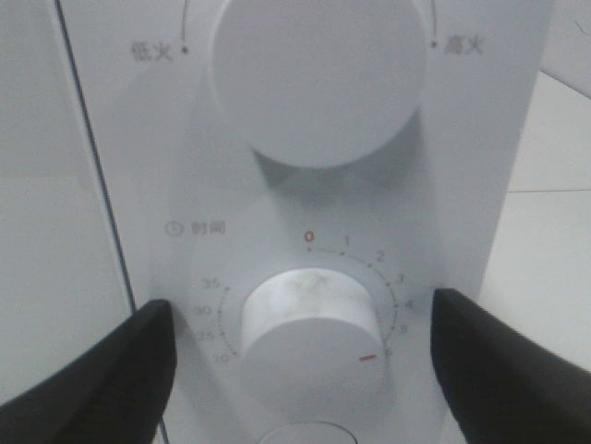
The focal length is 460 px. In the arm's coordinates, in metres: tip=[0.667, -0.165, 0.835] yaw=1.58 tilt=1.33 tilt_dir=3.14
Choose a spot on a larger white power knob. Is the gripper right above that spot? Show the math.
Larger white power knob: pixel (319, 74)
Where the gripper would land: (315, 361)
Gap right in the picture ≈ -0.007 m
Gap up in the picture ≈ 0.002 m
Picture right, in the arm's axes = (cos(yaw), sin(yaw)) = (cos(1.58), sin(1.58)) = (-0.009, 1.000)
Picture up, in the arm's axes = (-sin(yaw), cos(yaw)) = (-1.000, -0.009)
Move = gap right × picture right + gap up × picture up = -0.007 × (-0.009, 1.000) + 0.002 × (-1.000, -0.009) = (-0.002, -0.007) m
Target = tip + move = (0.667, -0.165) + (-0.002, -0.007) = (0.665, -0.172) m
Distance to move = √((-0.002)² + (-0.007)²) = 0.007 m
Lined up (within 0.02 m)? 0.007 < 0.02, so yes
